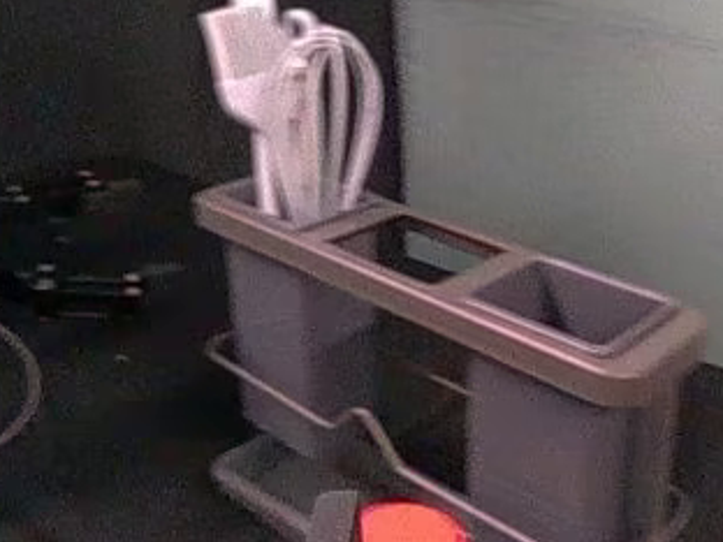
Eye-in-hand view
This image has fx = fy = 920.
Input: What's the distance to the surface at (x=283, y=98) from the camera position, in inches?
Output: 15.6 in.
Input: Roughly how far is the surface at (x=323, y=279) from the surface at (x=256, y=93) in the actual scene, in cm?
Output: 8.8 cm.
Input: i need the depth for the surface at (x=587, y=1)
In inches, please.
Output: 34.4 in.
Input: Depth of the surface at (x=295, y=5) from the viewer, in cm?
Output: 101.0 cm.
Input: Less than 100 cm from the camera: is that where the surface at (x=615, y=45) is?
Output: Yes.
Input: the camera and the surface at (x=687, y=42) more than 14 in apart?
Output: Yes.
